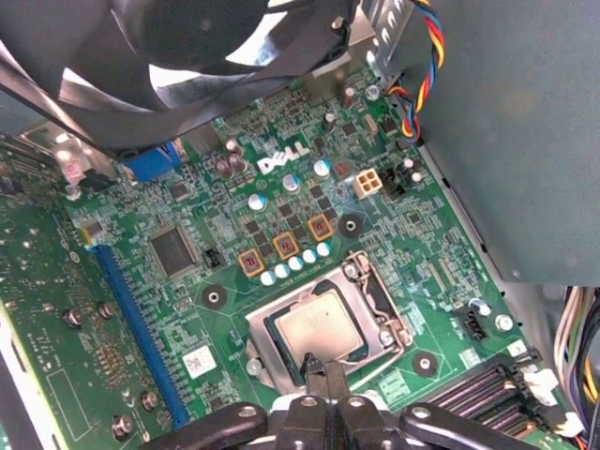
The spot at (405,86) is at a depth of 18.7 cm.
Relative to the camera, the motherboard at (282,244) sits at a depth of 17.8 cm.
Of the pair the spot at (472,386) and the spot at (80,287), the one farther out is the spot at (472,386).
